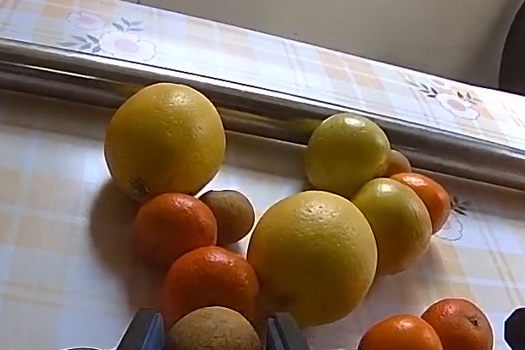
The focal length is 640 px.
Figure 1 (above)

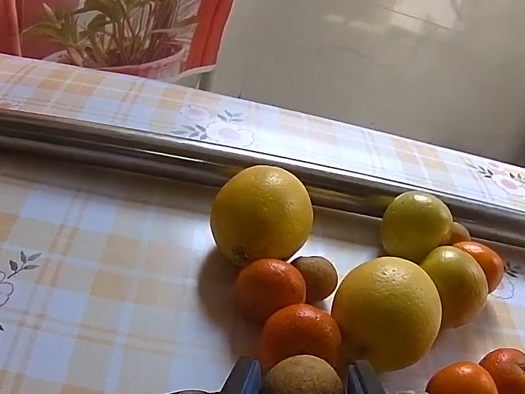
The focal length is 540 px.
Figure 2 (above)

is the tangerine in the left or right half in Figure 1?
Right.
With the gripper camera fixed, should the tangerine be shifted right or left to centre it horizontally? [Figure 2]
Left.
